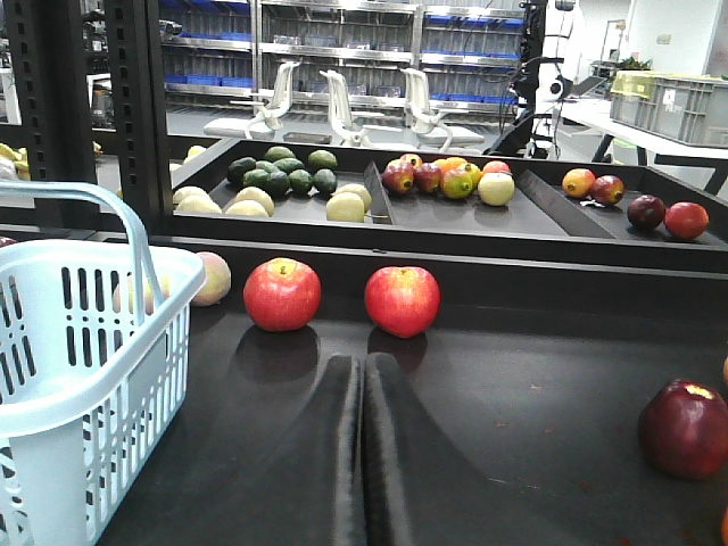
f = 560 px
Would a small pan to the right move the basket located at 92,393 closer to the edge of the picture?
Yes.
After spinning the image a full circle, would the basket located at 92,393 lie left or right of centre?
Left.
